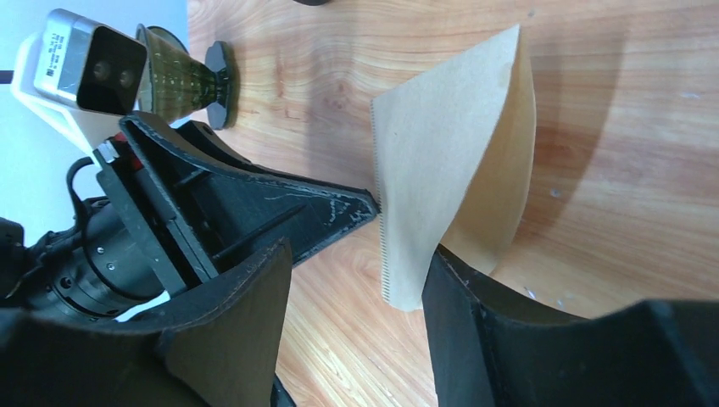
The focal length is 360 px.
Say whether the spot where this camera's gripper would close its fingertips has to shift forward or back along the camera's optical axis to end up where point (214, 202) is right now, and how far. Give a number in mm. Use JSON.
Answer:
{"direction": "forward", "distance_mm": 24}

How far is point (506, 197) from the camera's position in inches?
5.15

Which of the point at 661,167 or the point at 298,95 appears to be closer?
the point at 661,167

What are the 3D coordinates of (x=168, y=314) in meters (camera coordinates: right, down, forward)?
(-0.037, 0.022, 0.071)

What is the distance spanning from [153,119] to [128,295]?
0.304 ft

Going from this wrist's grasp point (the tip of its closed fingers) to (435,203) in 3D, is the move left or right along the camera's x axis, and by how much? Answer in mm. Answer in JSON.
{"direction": "right", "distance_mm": 37}

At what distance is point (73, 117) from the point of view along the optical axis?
0.167 metres

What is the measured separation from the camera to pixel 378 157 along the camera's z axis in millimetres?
188

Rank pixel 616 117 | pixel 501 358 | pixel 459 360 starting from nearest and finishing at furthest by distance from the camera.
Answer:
pixel 501 358
pixel 459 360
pixel 616 117

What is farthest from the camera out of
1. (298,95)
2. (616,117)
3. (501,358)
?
(298,95)

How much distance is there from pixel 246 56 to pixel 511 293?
0.344 m

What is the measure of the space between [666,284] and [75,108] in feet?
0.787

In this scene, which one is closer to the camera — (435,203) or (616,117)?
(616,117)

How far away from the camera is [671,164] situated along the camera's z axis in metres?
0.102

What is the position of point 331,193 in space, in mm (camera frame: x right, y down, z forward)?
(-11, -4, 175)

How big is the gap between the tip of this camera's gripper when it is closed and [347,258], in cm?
9.3

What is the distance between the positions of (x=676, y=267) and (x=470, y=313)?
7.1cm

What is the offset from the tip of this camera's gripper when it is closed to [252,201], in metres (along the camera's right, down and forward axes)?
(-0.043, -0.018, 0.024)

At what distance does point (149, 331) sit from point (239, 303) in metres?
0.035

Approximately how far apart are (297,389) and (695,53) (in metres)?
0.342

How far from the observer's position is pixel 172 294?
0.167 meters

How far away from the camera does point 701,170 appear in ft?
0.318

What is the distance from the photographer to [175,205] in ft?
0.543

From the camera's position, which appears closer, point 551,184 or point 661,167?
point 661,167

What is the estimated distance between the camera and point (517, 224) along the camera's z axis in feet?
0.454

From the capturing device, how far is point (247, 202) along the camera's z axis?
0.569 feet

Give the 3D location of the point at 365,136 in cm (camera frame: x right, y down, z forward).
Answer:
(0.6, -3.8, 21.3)
